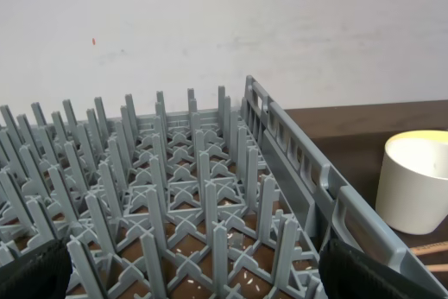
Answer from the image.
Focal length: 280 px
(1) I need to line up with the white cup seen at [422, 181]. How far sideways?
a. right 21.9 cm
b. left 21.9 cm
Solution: a.
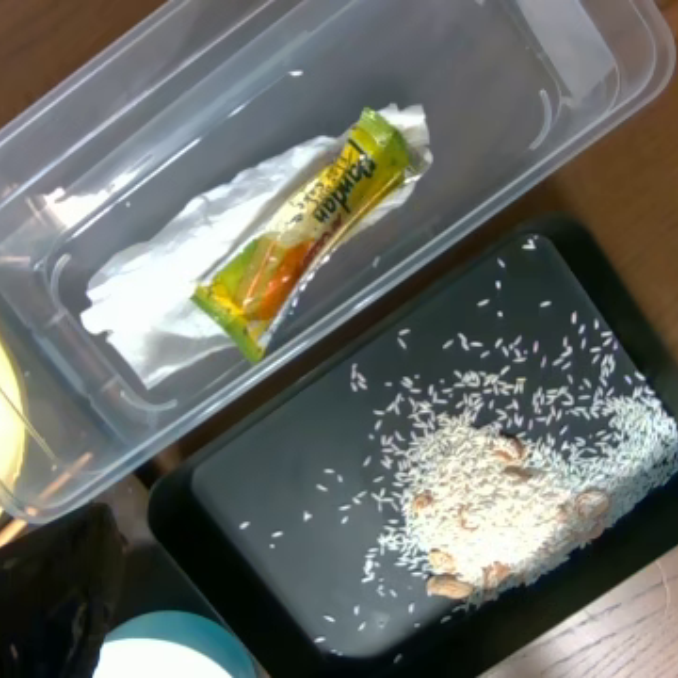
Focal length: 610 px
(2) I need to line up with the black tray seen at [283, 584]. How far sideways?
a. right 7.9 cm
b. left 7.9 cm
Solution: b.
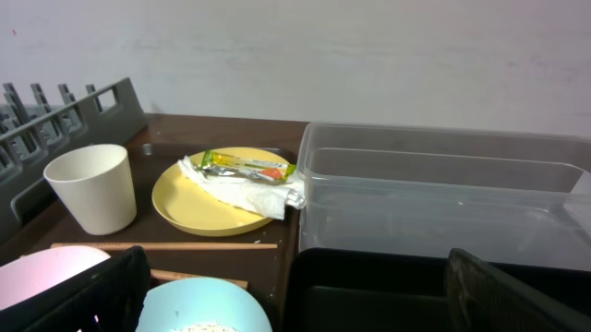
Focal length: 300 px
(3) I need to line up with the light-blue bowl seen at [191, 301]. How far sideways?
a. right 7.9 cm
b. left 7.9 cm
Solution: b.
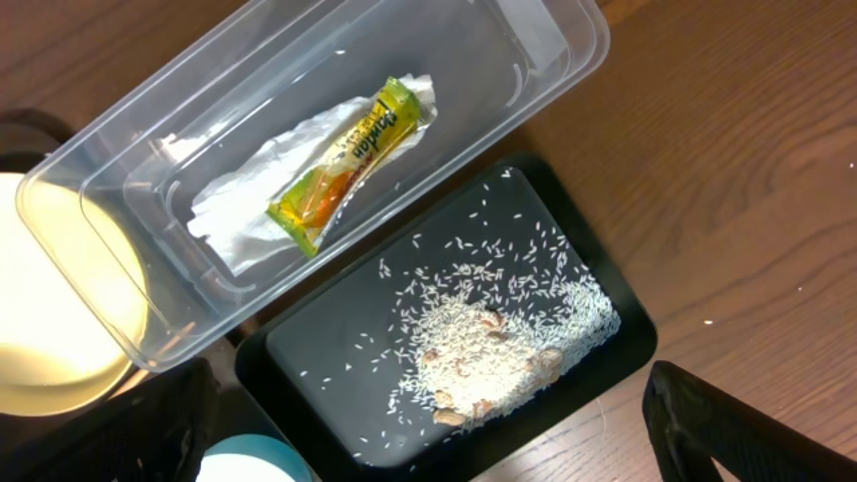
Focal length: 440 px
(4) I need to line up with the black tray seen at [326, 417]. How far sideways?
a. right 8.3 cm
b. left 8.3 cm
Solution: b.
